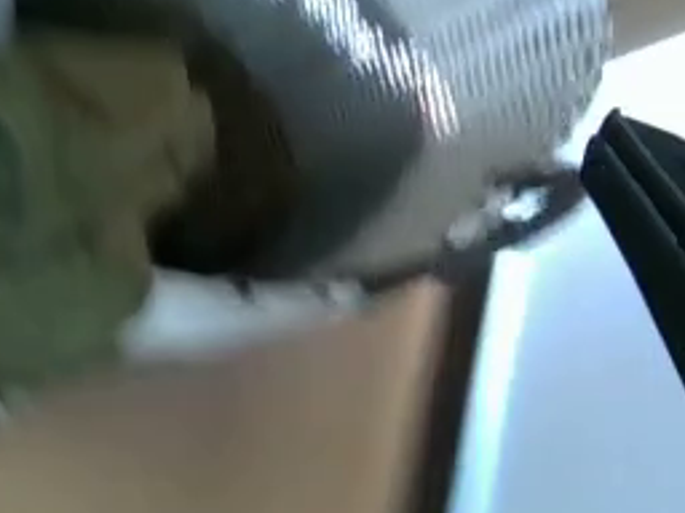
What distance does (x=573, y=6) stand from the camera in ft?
1.920

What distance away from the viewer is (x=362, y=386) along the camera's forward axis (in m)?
0.935

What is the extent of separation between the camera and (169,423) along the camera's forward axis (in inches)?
30.86

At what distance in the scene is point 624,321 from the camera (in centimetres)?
86.0

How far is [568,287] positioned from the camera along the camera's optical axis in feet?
3.050

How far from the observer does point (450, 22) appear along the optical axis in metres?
0.632

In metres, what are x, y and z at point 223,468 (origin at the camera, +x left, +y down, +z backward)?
(0.111, 0.195, -0.811)

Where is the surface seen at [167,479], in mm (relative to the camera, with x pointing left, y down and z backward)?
(156, 198, -775)

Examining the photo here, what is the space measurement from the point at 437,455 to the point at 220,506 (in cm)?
25.4

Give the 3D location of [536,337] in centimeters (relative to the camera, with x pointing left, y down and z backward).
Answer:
(-19.5, 8.2, -93.9)

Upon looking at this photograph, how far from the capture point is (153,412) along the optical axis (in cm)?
77.6

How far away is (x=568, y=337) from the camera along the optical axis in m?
0.906

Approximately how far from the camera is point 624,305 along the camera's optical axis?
0.868 m
